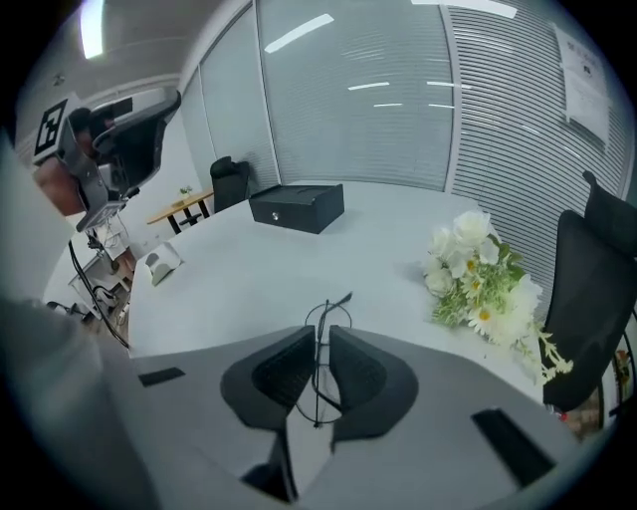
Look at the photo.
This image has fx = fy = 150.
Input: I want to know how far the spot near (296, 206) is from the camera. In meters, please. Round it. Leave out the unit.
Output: 0.37
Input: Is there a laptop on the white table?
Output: No, there isn't.
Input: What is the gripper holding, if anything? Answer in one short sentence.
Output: It is holding a pair of thin-framed glasses.
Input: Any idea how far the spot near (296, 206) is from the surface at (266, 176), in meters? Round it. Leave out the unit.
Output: 1.03
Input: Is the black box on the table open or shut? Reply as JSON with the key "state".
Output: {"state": "shut"}
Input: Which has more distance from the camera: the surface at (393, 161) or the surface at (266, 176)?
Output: surface at (266, 176)
